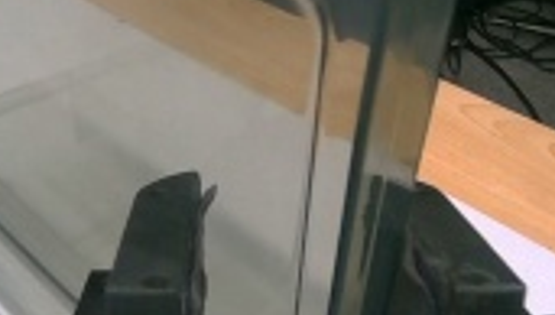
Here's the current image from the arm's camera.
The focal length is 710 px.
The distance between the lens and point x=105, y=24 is 101mm.
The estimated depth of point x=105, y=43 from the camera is 106mm.
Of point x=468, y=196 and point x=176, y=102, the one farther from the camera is point x=468, y=196.
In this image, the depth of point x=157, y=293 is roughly 72mm.
